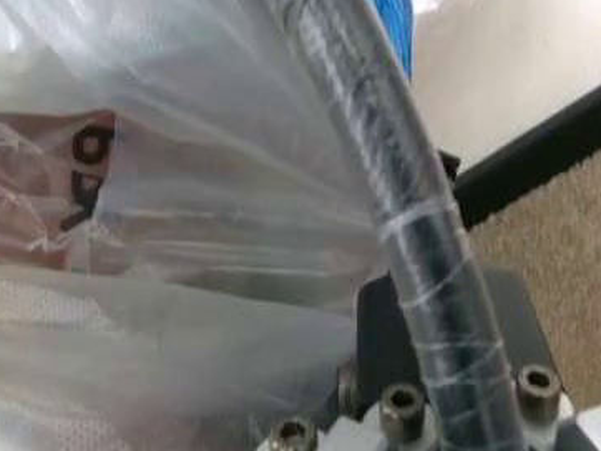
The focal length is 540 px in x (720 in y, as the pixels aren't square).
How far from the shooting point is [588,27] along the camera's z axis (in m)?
0.41

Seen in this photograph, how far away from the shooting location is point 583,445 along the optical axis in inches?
3.00

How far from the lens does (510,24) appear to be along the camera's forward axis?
40.8 cm

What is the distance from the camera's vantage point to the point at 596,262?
1.372 feet

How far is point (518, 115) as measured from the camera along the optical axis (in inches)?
17.80

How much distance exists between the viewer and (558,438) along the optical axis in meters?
0.08

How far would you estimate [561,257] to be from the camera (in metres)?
0.44

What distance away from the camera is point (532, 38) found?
1.359 feet

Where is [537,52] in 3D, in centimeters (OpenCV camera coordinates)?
(19.3, -10.6, 42.0)

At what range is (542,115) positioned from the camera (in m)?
0.45
